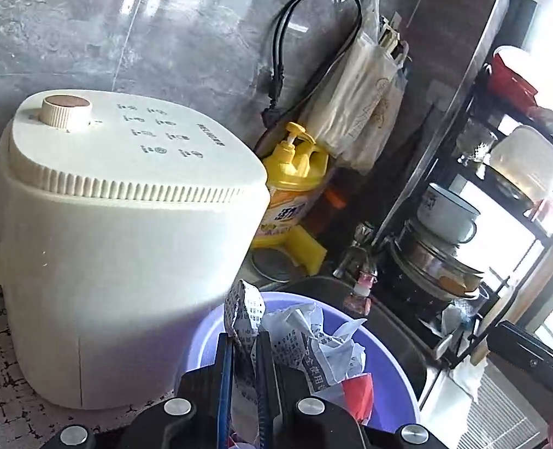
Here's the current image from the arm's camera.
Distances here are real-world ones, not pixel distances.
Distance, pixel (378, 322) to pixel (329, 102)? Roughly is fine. 0.43 metres.
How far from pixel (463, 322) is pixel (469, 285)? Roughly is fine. 0.13 metres.
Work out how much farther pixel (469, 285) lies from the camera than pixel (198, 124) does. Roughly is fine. 0.32 metres.
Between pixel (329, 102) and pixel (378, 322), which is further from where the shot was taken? Pixel (378, 322).
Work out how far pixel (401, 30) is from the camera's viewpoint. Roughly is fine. 0.64 metres.
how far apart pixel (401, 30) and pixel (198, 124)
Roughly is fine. 0.61 metres.
